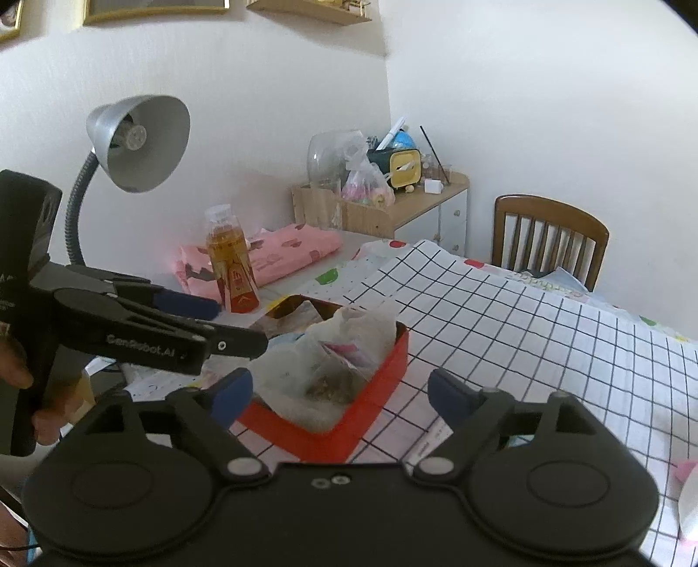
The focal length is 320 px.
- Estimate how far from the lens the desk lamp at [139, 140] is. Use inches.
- 13.4 in, roughly.
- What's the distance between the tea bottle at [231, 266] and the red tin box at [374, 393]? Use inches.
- The distance is about 12.3 in.
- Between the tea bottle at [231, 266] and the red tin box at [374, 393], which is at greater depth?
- The tea bottle is further away.
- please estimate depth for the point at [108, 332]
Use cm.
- It's about 11.9 cm away.
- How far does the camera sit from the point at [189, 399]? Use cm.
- Looks like 8.3 cm.
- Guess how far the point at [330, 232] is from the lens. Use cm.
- Maybe 73.0 cm.
